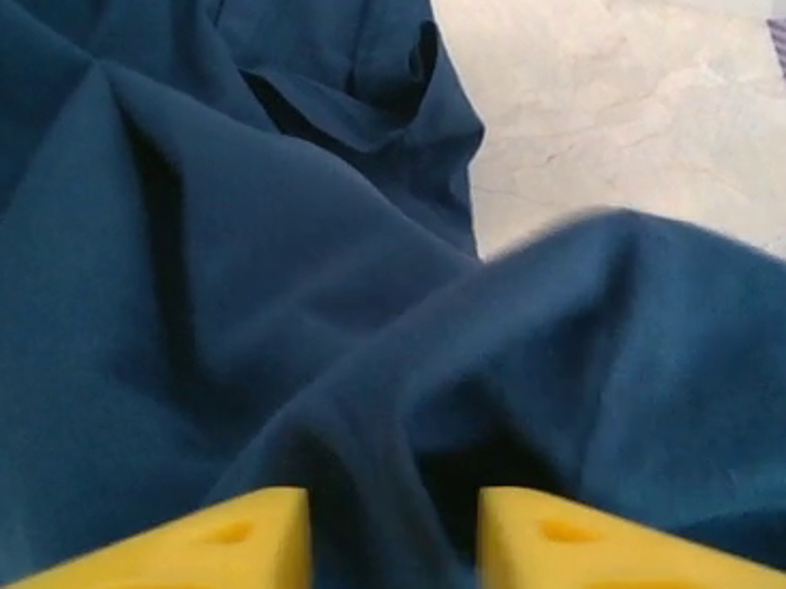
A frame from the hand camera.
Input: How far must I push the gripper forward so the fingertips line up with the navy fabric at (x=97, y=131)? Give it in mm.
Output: Looks like 160 millimeters.
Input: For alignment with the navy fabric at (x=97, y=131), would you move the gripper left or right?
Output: My answer: left.
